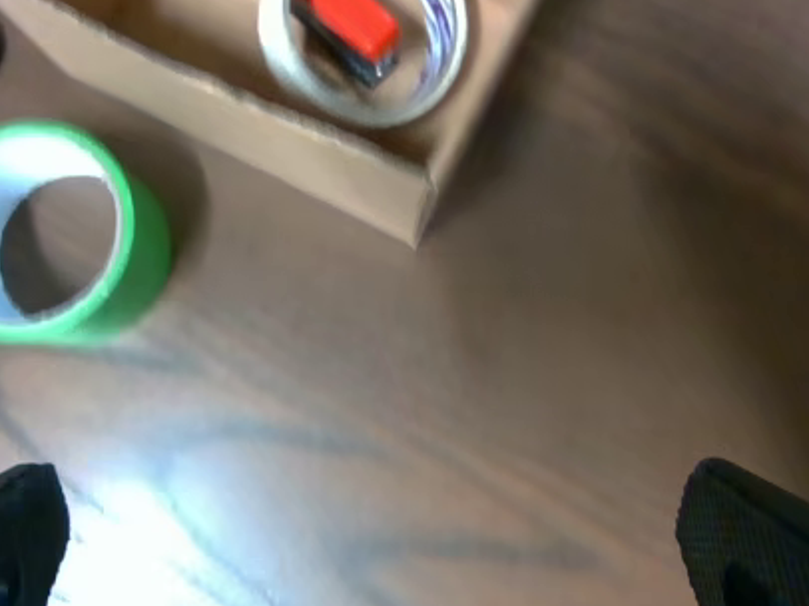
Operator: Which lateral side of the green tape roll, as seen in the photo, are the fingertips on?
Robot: right
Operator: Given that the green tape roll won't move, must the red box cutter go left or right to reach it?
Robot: left
